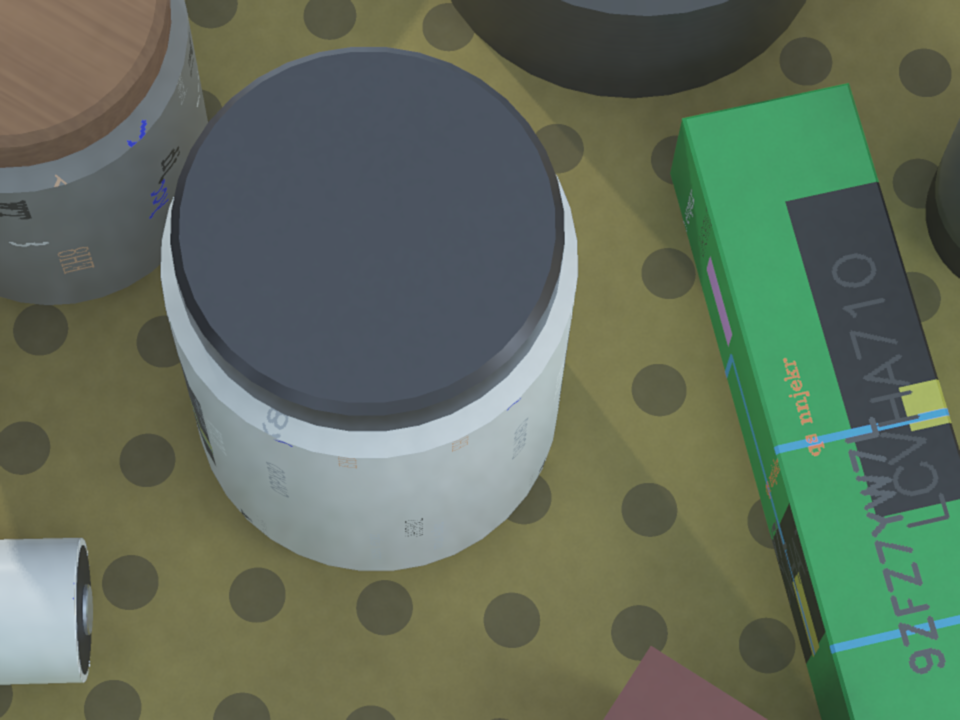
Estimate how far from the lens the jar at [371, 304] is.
22.0 in.

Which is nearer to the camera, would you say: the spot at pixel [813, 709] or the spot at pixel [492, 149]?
The spot at pixel [492, 149].

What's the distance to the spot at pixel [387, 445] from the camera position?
22.4 in.

